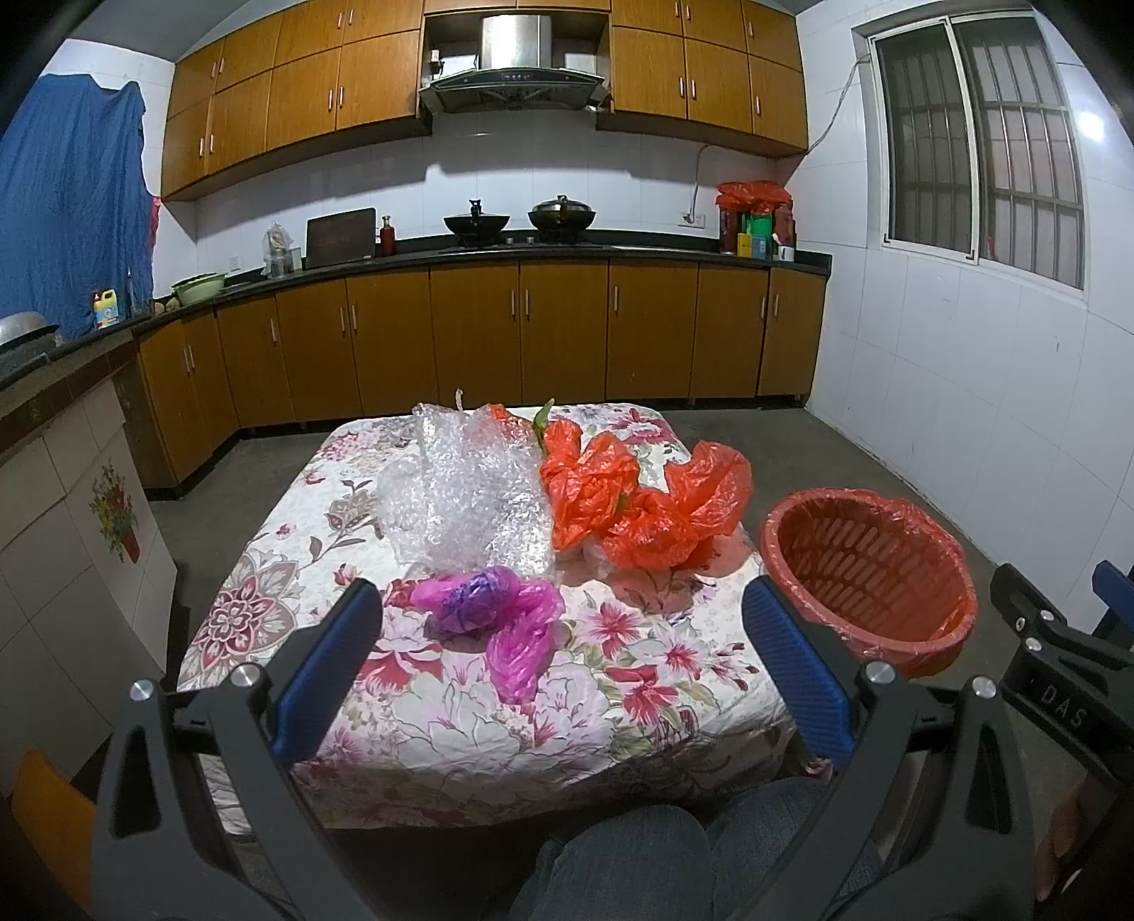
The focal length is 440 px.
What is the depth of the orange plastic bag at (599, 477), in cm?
38.9
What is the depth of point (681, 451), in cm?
59.6
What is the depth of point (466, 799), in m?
0.232
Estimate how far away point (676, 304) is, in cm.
181.0
